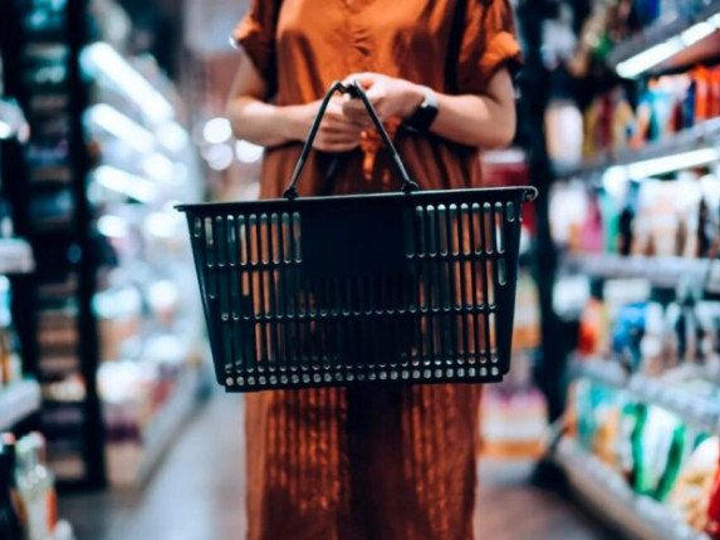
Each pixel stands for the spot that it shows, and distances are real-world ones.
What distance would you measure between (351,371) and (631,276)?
250 centimetres

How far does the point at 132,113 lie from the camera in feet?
21.8

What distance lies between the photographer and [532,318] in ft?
17.4

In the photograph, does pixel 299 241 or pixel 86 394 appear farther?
pixel 86 394

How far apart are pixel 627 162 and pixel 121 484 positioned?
2787mm

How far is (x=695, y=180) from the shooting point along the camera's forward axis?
3289 mm

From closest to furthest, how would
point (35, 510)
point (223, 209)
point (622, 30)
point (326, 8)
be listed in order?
point (223, 209), point (326, 8), point (35, 510), point (622, 30)

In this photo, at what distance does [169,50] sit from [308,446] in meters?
7.96

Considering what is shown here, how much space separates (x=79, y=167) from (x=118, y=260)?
0.70 meters

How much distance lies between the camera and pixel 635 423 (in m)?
3.52

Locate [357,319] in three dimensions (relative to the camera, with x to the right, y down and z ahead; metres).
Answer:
(0.00, 0.06, 1.32)

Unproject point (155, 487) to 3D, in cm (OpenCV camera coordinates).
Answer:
(-93, 99, 492)

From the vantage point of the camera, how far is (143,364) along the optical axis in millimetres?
6099

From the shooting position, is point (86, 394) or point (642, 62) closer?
point (642, 62)

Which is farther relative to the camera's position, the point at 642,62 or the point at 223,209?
the point at 642,62

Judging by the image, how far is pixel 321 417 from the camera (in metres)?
1.60

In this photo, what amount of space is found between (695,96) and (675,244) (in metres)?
0.48

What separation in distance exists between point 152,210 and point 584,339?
13.8ft

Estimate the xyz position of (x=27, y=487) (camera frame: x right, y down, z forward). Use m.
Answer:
(-0.92, 0.60, 2.97)

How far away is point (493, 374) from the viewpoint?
133cm

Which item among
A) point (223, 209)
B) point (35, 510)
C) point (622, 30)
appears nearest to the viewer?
point (223, 209)

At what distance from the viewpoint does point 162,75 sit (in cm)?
858

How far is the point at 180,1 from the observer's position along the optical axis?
8576 millimetres
